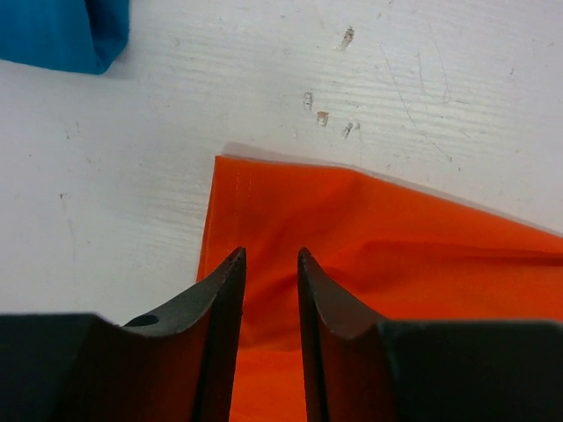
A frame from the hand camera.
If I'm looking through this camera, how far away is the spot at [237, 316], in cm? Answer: 11.8
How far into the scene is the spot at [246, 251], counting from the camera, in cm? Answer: 18.6
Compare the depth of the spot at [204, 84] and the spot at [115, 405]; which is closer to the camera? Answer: spot at [115, 405]
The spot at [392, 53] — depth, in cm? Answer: 15.9
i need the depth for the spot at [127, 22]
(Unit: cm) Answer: 15.4
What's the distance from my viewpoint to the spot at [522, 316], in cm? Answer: 18.7
